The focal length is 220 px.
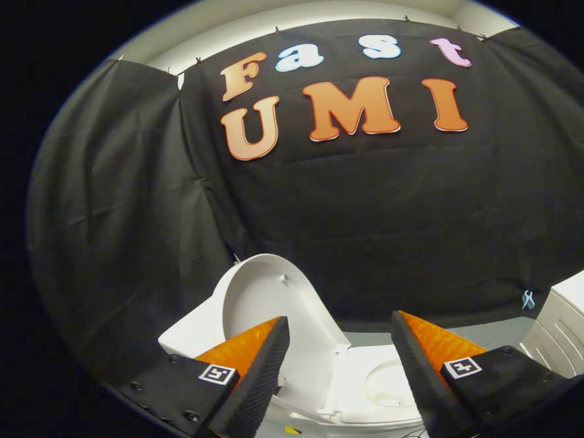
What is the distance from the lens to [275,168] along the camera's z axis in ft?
3.253

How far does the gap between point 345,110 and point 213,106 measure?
30.72 inches

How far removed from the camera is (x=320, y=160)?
90.2 centimetres

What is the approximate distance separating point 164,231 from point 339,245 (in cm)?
84.2

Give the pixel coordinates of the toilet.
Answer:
[365, 389]

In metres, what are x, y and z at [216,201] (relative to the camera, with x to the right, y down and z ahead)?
(-0.416, -0.114, 1.131)

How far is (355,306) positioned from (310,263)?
37.4 centimetres

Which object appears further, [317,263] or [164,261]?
[317,263]

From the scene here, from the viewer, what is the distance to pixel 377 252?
2.999ft

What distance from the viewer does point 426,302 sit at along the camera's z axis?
88.5cm

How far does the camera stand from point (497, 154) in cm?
59.6

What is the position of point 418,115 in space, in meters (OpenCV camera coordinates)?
(0.502, -0.524, 0.708)

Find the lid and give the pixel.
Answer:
(269, 300)

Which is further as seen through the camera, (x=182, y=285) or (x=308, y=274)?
(x=308, y=274)

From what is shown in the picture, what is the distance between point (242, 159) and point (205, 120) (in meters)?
0.430

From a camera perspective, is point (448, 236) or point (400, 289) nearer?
point (448, 236)

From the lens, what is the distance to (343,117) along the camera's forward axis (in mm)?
819

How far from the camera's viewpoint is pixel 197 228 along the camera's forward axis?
1.031 metres

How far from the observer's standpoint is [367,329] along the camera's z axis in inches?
41.95
